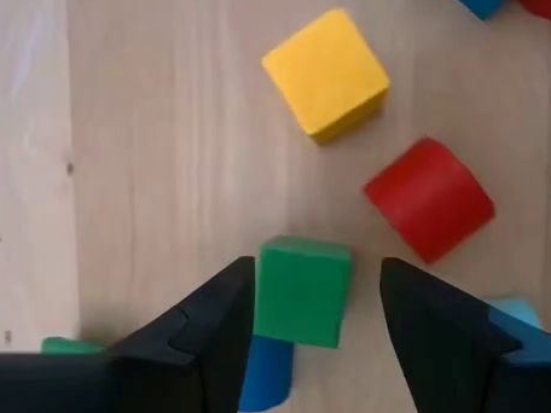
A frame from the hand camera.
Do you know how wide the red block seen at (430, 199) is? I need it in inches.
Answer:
About 1.2 inches.
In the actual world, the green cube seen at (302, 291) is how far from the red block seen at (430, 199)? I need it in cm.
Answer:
5.1 centimeters
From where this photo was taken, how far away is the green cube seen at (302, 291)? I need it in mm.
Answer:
Approximately 124 millimeters.
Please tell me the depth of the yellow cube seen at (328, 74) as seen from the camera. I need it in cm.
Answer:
Roughly 11.9 centimeters.
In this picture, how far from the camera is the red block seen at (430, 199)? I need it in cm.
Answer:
It's about 12.6 centimeters away.
